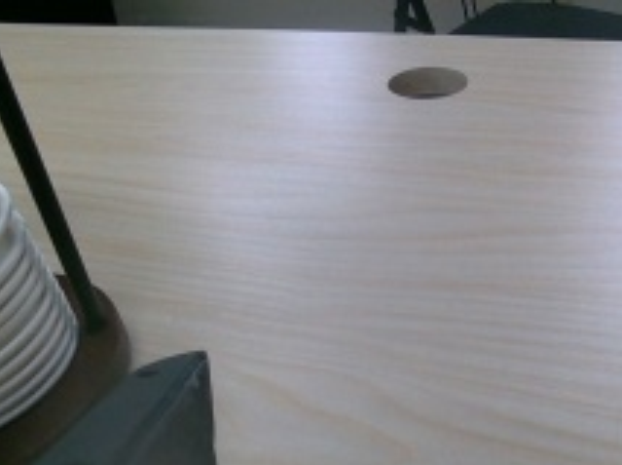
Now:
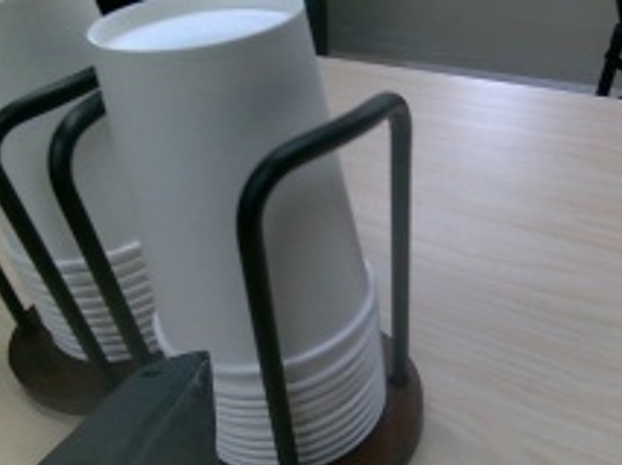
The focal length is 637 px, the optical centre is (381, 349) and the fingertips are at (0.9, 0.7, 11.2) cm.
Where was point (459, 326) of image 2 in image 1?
[174, 263]
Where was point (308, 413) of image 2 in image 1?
out of view
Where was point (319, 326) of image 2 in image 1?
out of view
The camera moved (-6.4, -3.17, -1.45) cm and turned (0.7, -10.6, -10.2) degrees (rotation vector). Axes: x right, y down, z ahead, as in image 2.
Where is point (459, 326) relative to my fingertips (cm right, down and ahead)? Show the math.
In image 1: (174, 263)
Lens distortion: small
Corrected for the turn = (174, 263) rotated by (-0.7, 10.6, 10.2) degrees = (315, 250)
Shift in x = 315 - 459 = -144 px
Pixels from centre = 315 - 381 = -66 px
Depth = (focal length · move right - pixels from centre · move ahead) / shift = (637 · (-6.4) - (-66) · (-1.45)) / (-144) = (-4076.8 - 95.7) / (-144) = -4172.5 / (-144) = 29.0 cm
Right of the camera = (x - centre x) · depth / focal length = (459 - 381) · 29.0 / 637 = 3.6 cm
Down from the camera = (y - centre y) · depth / focal length = (326 - 349) · 29.0 / 637 = -1.0 cm
From the fingertips = (right, down, depth) - fingertips = (3.6, -1.0, 29.0) - (0.9, 0.7, 11.2) = (2.7, -1.7, 17.8) cm
Would the fingertips close on that exact spot? no
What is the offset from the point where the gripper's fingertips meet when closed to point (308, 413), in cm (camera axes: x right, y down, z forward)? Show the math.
In image 1: out of view, so can't triangulate
Depth ≈ 20.7 cm
Right of the camera = (x - centre x) · depth / focal length = (308 - 381) · 20.7 / 637 = -2.4 cm
Down from the camera = (y - centre y) · depth / focal length = (413 - 349) · 20.7 / 637 = 2.1 cm
From the fingertips = (right, down, depth) - fingertips = (-2.4, 2.1, 20.7) - (0.9, 0.7, 11.2) = (-3.3, 1.4, 9.5) cm
Would the fingertips close on that exact spot? no
